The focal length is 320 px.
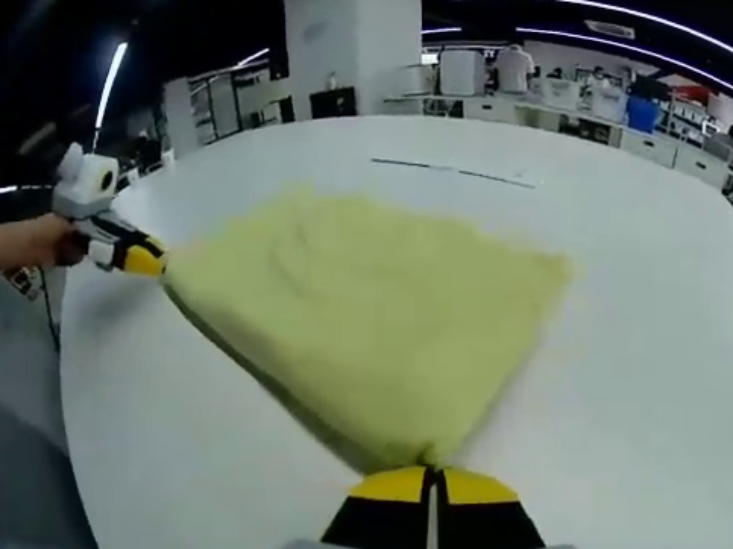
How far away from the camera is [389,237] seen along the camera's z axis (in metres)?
0.278

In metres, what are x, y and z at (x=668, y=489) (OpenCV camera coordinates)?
(0.139, 0.099, 0.072)

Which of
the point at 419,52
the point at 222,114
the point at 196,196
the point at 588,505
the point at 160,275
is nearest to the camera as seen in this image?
the point at 588,505

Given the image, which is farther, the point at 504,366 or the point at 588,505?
the point at 504,366

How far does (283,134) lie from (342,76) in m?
1.816

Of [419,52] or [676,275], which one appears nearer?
[676,275]

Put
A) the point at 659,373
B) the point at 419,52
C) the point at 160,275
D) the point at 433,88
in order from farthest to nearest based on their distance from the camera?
the point at 419,52 → the point at 433,88 → the point at 160,275 → the point at 659,373

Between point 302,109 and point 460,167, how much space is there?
9.679 ft

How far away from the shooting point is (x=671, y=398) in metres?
0.111

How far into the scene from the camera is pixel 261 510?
0.111 meters

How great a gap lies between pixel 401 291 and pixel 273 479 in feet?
0.438

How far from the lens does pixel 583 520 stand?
0.261ft

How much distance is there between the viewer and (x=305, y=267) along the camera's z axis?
246 millimetres

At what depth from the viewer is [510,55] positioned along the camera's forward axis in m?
3.076

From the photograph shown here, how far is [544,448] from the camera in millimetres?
114

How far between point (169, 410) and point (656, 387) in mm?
302

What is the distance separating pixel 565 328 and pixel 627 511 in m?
0.123

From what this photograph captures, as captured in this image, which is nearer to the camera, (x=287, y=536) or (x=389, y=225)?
(x=287, y=536)

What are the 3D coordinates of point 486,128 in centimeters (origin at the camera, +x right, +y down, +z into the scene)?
(31.8, -43.1, 80.1)

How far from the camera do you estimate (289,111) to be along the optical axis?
306.3 centimetres

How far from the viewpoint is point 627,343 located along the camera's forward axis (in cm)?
15.2

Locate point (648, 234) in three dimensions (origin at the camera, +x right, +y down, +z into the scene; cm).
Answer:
(32.3, -6.2, 26.5)

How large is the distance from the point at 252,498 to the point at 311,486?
3.1cm
